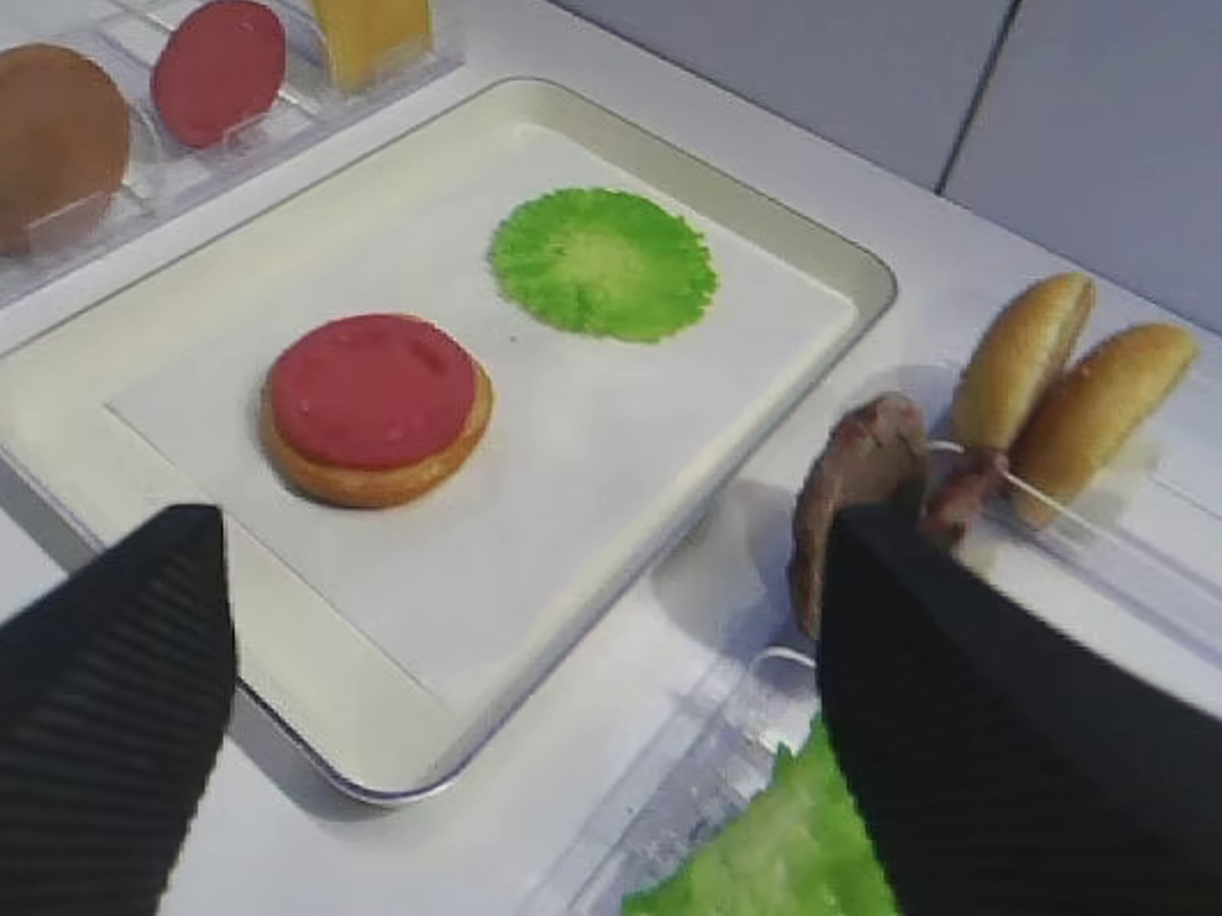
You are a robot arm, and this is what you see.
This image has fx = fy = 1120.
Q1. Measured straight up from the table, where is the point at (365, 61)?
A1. It's 2.0cm up.

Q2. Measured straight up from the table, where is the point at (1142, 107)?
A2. It's 9.5cm up.

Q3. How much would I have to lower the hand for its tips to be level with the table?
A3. The drop is 27.4cm.

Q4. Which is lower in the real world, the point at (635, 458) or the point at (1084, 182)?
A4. It's the point at (635, 458).

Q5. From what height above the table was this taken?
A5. It's 37.7cm up.

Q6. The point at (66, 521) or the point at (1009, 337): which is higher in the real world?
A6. It's the point at (1009, 337).

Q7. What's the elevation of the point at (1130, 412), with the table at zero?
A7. It's 8.8cm up.

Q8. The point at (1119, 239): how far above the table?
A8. It's 2.3cm up.

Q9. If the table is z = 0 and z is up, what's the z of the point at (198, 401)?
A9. It's 0.0cm up.

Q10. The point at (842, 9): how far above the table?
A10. Its height is 7.9cm.

